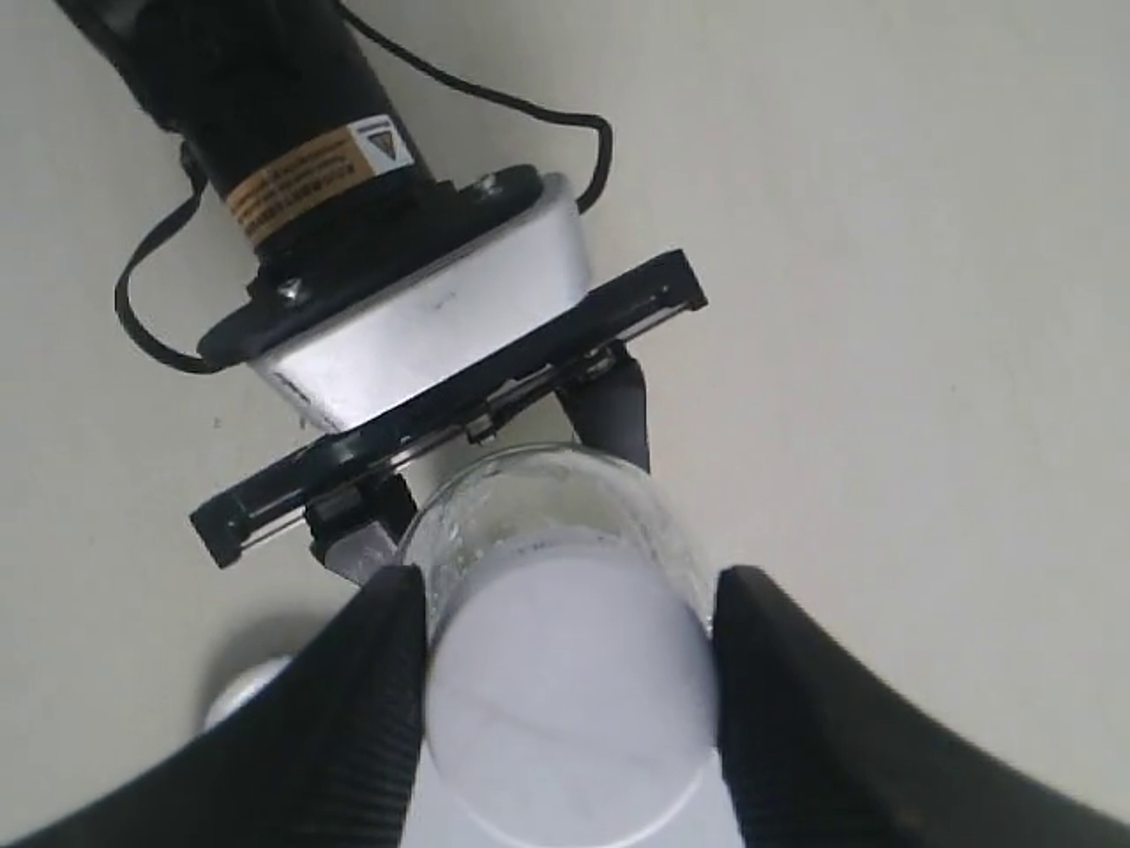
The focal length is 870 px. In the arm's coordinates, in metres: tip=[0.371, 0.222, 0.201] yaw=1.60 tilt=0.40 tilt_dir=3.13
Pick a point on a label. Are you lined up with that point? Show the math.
Label: pixel (362, 151)
Going straight down, the gripper lands at: (544, 496)
Error right in the image ≈ -0.052 m
Error up in the image ≈ 0.101 m
Image right, in the arm's axes = (cos(yaw), sin(yaw)) = (cos(1.60), sin(1.60)) = (-0.029, 1.000)
Image up, in the arm's axes = (-sin(yaw), cos(yaw)) = (-1.000, -0.029)
Move = error right × image right + error up × image up = -0.052 × (-0.029, 1.000) + 0.101 × (-1.000, -0.029) = (-0.099, -0.055) m
Target = tip + move = (0.371, 0.222) + (-0.099, -0.055) = (0.272, 0.167) m
Length of the move = √((-0.099)² + (-0.055)²) = 0.113 m
Lined up (within 0.02 m)? 0.113 ≥ 0.02, so no
